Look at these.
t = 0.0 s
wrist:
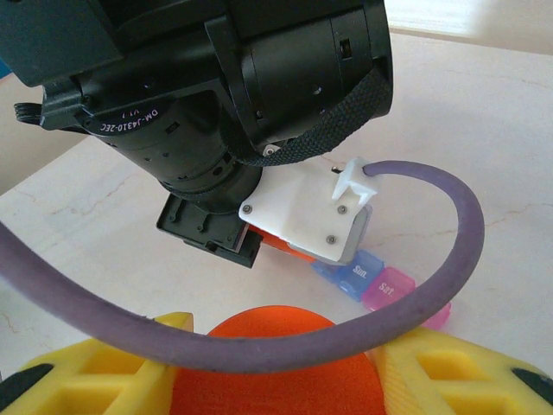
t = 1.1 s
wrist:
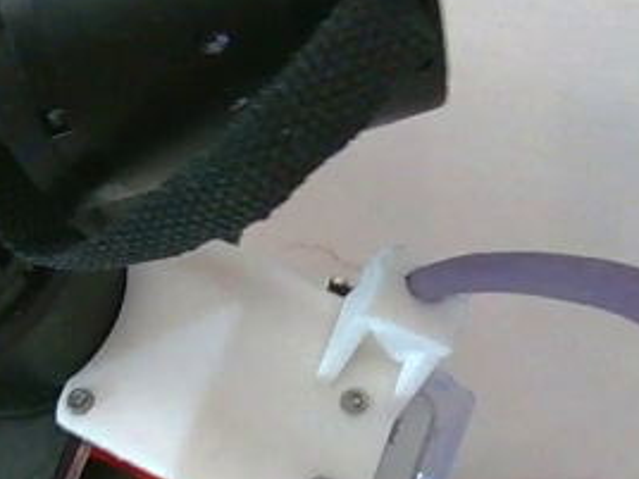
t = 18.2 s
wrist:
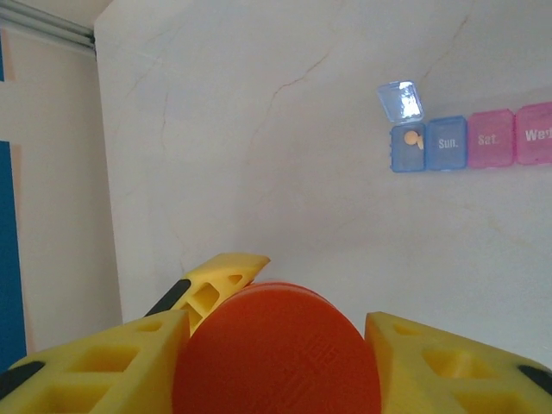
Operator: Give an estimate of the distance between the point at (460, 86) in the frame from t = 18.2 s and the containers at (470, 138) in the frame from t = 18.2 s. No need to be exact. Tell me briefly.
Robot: Just about 0.05 metres.
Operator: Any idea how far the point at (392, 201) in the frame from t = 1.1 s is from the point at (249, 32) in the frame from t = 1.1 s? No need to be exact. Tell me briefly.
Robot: Just about 0.33 metres.
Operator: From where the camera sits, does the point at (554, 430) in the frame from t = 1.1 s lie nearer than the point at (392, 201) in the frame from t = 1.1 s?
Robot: Yes
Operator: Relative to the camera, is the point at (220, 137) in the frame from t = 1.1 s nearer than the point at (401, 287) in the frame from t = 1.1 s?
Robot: Yes
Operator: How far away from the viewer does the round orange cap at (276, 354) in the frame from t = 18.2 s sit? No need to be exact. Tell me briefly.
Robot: That's 0.08 metres.
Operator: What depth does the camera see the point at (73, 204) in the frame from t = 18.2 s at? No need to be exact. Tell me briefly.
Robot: The point at (73, 204) in the frame from t = 18.2 s sits about 0.64 metres away.
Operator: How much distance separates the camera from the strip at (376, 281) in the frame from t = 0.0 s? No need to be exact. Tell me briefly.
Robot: I'd say 0.27 metres.
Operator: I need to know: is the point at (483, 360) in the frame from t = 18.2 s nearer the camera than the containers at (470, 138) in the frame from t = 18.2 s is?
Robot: Yes
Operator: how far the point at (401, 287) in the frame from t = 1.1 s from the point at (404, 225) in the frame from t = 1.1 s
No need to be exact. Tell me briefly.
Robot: roughly 0.25 metres
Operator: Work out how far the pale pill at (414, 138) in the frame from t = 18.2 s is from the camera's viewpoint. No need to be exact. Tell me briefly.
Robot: Somewhere near 0.27 metres.
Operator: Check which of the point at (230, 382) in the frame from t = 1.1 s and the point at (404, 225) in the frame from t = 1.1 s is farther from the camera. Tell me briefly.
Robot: Looks like the point at (404, 225) in the frame from t = 1.1 s.
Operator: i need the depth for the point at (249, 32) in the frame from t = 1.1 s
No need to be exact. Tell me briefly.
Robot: It's roughly 0.12 metres from the lens.
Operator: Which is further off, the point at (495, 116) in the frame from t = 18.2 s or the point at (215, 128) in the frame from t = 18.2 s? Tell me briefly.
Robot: The point at (215, 128) in the frame from t = 18.2 s lies farther out.
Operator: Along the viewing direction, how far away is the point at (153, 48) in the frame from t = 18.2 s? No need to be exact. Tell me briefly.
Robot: I'd estimate 0.53 metres.
